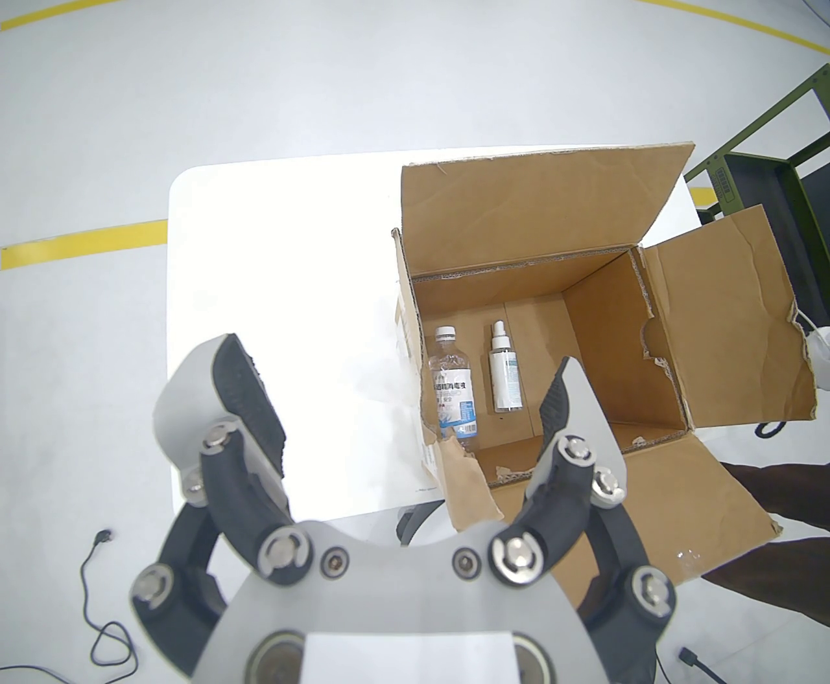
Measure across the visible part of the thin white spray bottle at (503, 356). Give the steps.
Real size ≈ 14.0 cm
Opposite edges: (499, 320), (509, 411)
Size in pixels = sqrt((509 - 499)^2 + (411 - 320)^2) = 92 px
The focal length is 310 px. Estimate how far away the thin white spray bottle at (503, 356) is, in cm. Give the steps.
Distance = focal length * real size / size in pixels = 310 * 14.0 / 92 = 47.2 cm
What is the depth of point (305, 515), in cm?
43.6
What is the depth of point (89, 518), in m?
0.92
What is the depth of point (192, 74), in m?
1.27
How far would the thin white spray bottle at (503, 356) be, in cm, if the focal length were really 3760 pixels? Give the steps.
Distance = focal length * real size / size in pixels = 3760 * 14.0 / 92 = 572.2 cm
